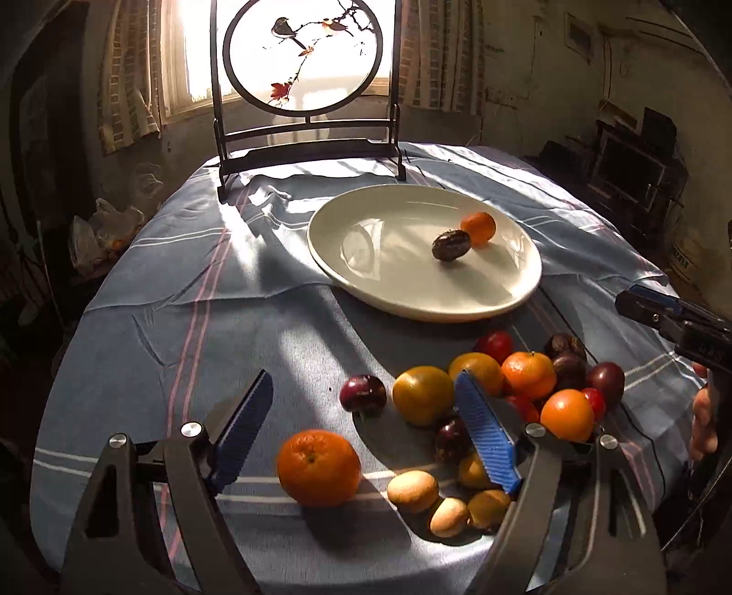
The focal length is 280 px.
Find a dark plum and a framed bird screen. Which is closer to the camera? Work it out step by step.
Dark plum: at (363, 395), depth ≈ 16.3 cm
Framed bird screen: at (304, 69), depth ≈ 37.7 cm
Comparison: 16.3 < 37.7
Closer: dark plum
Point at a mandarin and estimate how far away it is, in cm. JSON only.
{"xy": [478, 228], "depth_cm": 29.7}
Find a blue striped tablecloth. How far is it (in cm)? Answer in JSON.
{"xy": [206, 330], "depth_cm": 22.2}
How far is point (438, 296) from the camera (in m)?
0.252
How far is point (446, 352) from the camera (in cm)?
21.2
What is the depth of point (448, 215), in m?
0.360
